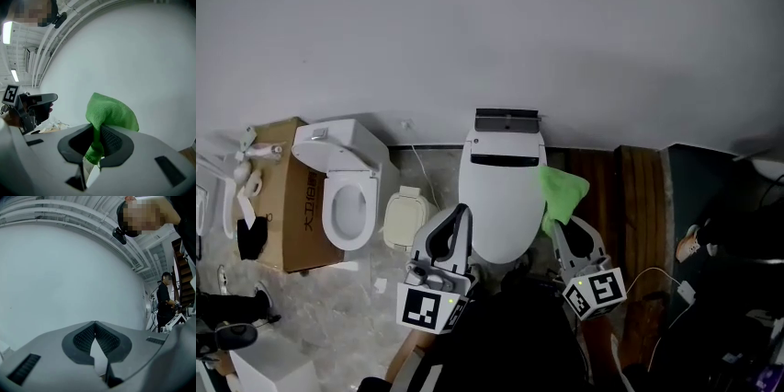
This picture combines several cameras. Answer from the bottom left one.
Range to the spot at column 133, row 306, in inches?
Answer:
45.3 in
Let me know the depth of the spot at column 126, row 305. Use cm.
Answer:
100.0 cm
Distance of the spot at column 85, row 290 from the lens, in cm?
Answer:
64.2 cm
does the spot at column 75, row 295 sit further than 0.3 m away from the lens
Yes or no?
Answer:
yes
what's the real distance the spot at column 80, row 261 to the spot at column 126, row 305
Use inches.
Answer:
40.7 in
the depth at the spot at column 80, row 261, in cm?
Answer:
69.0 cm
